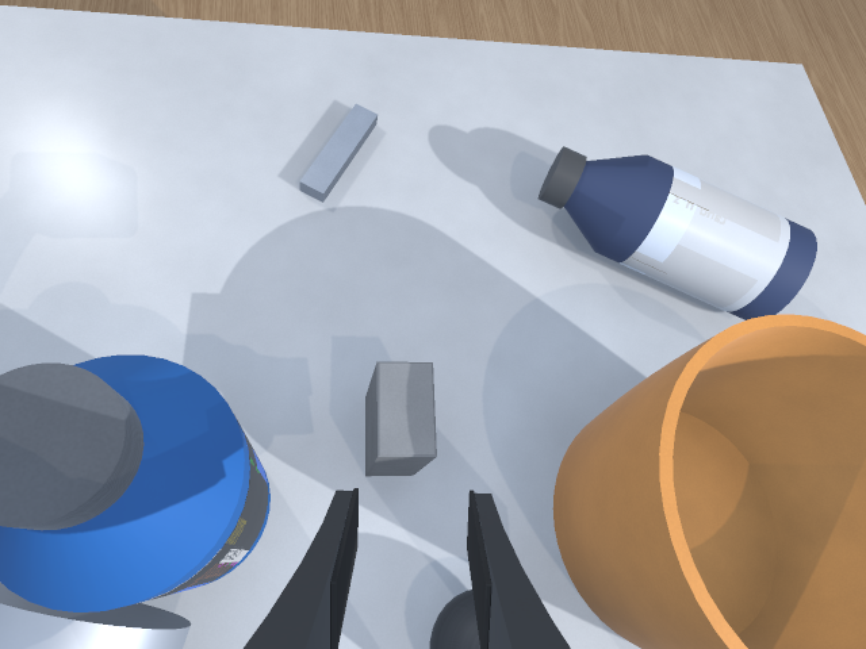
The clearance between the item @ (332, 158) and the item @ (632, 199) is 4.0 inches.
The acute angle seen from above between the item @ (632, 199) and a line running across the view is 22°.
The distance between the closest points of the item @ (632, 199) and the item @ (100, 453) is 7.4 inches.
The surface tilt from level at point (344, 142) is 0°.
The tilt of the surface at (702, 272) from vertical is 19°.
